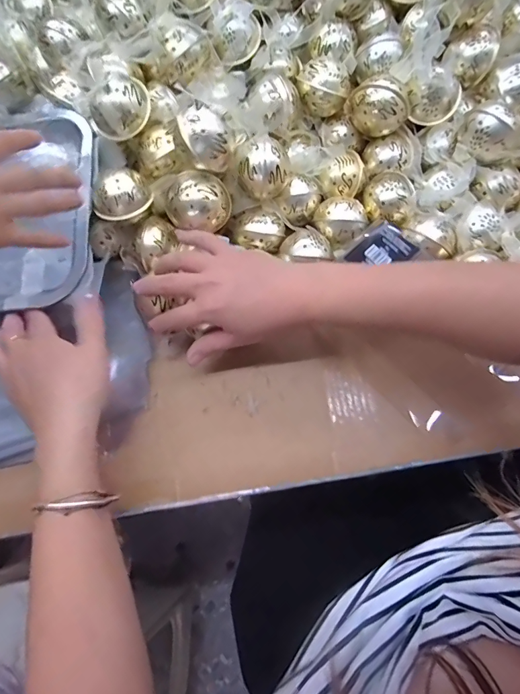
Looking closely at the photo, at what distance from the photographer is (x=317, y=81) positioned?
0.386 meters

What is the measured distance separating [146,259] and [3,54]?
320mm

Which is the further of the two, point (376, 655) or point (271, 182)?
point (271, 182)

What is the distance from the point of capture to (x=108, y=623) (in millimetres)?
260

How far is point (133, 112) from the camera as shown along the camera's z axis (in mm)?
363

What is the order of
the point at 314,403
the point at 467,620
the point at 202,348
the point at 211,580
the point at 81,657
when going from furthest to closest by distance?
the point at 211,580 → the point at 314,403 → the point at 202,348 → the point at 81,657 → the point at 467,620

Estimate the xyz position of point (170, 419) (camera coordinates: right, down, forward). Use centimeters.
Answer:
(-8.6, 7.1, 38.6)

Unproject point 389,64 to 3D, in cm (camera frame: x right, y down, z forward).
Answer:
(13.6, -29.6, 39.9)

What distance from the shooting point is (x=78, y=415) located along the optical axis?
0.303 meters

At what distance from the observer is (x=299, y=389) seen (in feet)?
1.252

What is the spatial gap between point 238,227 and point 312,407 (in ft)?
0.636

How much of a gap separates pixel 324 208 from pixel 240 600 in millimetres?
490

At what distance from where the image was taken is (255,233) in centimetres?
38.4

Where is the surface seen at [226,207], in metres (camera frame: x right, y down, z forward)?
(-0.032, -0.132, 0.366)

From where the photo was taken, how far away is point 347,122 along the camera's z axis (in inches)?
16.57

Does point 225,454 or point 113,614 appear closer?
point 113,614

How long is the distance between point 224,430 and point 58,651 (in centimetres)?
19.0

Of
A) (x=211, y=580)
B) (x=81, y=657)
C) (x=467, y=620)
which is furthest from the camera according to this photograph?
(x=211, y=580)

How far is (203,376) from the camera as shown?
391 millimetres

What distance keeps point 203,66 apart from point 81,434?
35.6 centimetres

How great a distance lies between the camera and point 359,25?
42.9 cm

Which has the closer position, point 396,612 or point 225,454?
point 396,612

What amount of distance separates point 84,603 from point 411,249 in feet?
1.220
